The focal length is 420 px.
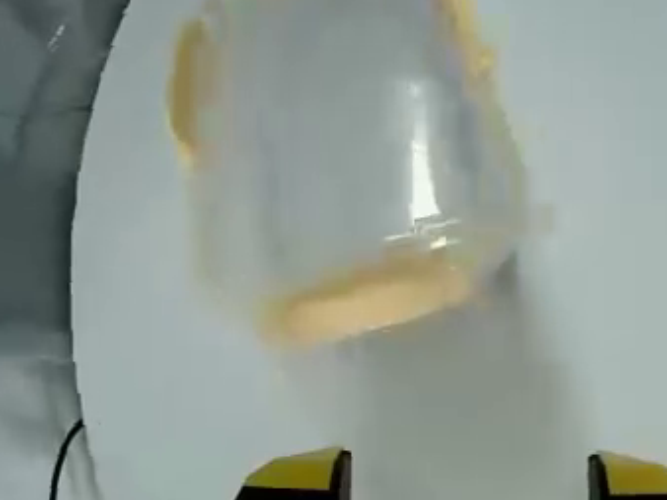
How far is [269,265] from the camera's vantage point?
0.207 m

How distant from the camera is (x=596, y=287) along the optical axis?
0.156m

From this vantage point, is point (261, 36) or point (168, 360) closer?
point (168, 360)

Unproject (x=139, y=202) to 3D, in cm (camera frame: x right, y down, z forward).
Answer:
(-12.8, -3.1, 24.8)

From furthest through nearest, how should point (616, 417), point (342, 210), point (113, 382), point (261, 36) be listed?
point (261, 36), point (113, 382), point (342, 210), point (616, 417)

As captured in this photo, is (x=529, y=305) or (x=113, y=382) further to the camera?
(x=113, y=382)

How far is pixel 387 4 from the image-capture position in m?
0.231

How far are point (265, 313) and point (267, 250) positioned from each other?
3.1 cm

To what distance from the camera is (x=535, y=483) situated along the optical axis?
0.473 ft

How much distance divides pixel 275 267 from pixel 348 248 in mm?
38

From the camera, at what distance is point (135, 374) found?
0.722 feet

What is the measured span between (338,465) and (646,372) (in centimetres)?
14.2

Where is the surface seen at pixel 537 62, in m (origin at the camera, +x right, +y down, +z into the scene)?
(0.104, -0.106, 0.192)

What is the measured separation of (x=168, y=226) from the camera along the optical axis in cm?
23.5

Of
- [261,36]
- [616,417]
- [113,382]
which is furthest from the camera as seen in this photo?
[261,36]

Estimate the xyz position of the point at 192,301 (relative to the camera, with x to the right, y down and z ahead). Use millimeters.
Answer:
(-78, 26, 217)

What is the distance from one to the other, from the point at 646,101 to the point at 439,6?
135 mm

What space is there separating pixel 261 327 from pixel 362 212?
73mm

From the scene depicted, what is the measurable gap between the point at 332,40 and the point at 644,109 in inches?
7.27

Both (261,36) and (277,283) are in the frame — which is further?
(261,36)

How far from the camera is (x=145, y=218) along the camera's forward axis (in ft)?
0.798

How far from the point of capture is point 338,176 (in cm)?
20.7

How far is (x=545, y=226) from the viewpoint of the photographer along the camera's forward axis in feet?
0.558
